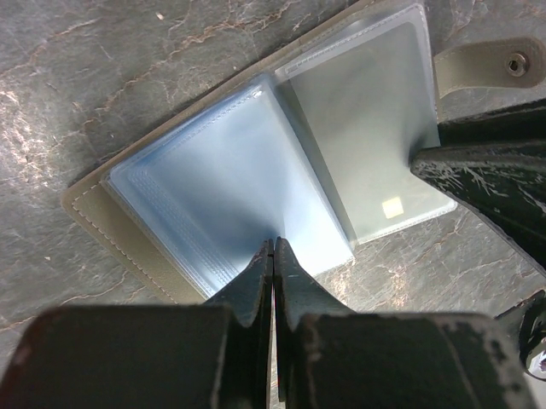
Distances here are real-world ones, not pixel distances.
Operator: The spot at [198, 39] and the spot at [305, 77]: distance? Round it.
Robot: 0.04 metres
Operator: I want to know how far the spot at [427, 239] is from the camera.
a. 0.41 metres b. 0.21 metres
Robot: b.
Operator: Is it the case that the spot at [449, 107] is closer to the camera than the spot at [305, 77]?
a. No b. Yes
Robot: a.
